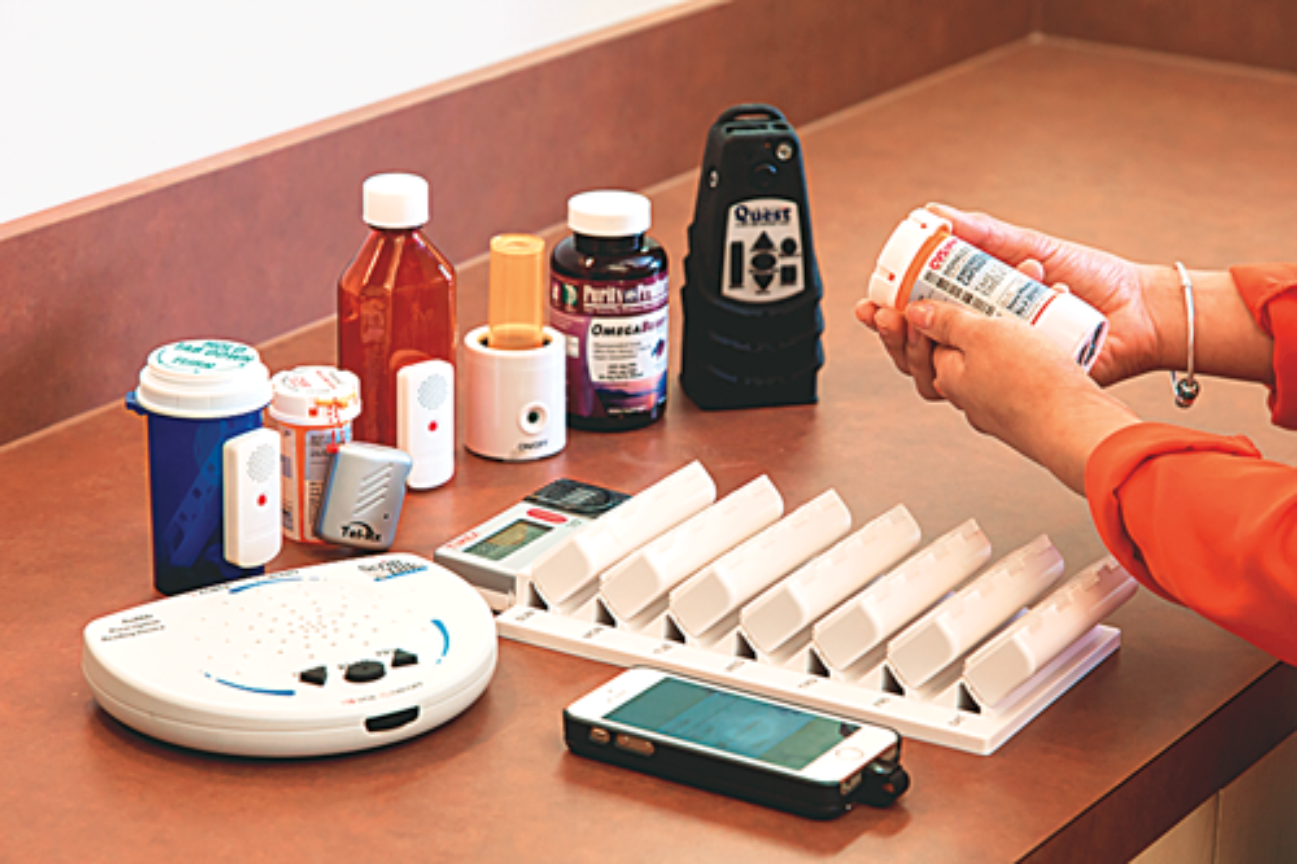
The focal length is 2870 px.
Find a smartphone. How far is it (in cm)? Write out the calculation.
Location: (737, 743)
Edge pixels: (566, 709), (909, 779)
Apparent size = √((909 − 566)² + (779 − 709)²) = 350 px
Real size ≈ 11.8 cm
Depth = focal length × real size / apparent size = 2870 × 11.8 / 350 = 96.8 cm
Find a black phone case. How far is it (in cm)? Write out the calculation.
Location: (717, 774)
Edge pixels: (564, 738), (898, 792)
Apparent size = √((898 − 564)² + (792 − 738)²) = 338 px
Real size ≈ 11.3 cm
Depth = focal length × real size / apparent size = 2870 × 11.3 / 338 = 95.9 cm
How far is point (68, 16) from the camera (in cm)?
123.4
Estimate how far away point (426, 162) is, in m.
1.431
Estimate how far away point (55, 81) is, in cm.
123.6
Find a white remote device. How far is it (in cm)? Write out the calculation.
Location: (299, 660)
Edge pixels: (86, 681), (491, 639)
Apparent size = √((491 − 86)² + (681 − 639)²) = 407 px
Real size ≈ 14.1 cm
Depth = focal length × real size / apparent size = 2870 × 14.1 / 407 = 99.4 cm
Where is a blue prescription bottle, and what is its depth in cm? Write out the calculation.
Location: (195, 452)
Edge pixels: (180, 592), (206, 341)
Apparent size = √((206 − 180)² + (592 − 341)²) = 252 px
Real size ≈ 9.4 cm
Depth = focal length × real size / apparent size = 2870 × 9.4 / 252 = 107.1 cm
